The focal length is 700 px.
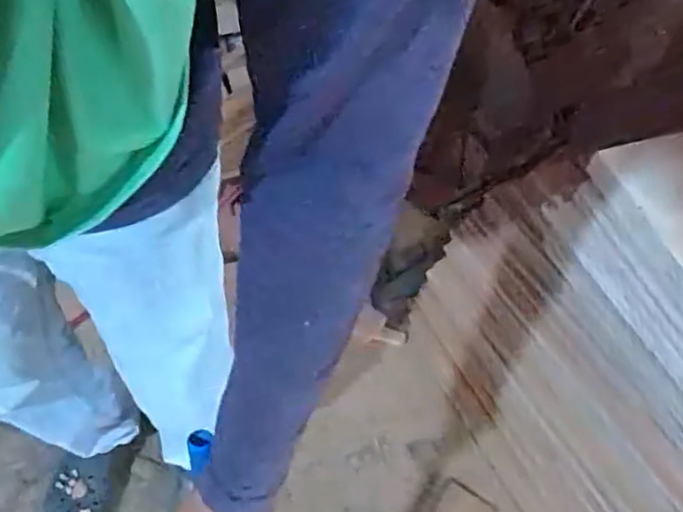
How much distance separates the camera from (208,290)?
61.9 centimetres

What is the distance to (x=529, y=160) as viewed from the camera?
119.2 cm

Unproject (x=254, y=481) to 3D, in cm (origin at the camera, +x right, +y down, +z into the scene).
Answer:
(-5.7, 14.4, 42.8)

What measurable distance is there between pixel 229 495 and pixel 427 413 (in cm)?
94.4

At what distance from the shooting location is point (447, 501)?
4.185 feet

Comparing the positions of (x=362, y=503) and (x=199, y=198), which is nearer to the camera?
(x=199, y=198)

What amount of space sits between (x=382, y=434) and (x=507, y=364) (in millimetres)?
272

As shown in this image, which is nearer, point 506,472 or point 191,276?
point 191,276

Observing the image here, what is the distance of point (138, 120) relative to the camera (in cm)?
26.7

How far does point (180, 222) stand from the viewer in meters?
0.550

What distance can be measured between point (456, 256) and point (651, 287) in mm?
427

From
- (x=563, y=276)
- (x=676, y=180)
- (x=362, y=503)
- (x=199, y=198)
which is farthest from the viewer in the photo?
(x=362, y=503)

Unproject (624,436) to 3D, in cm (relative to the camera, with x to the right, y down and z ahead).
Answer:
(40.7, 27.2, 109.9)

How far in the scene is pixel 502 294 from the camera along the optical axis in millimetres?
1231

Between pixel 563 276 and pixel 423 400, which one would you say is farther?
pixel 423 400

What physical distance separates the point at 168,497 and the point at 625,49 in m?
1.407

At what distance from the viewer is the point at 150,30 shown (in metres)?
0.215

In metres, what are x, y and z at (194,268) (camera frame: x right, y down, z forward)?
(-0.129, 0.012, 0.590)

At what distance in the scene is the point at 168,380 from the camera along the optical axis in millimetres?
679

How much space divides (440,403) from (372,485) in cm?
20.5

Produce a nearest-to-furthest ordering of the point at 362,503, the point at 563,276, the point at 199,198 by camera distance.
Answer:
1. the point at 199,198
2. the point at 563,276
3. the point at 362,503

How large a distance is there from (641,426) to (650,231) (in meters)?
0.332

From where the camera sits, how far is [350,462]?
51.79 inches
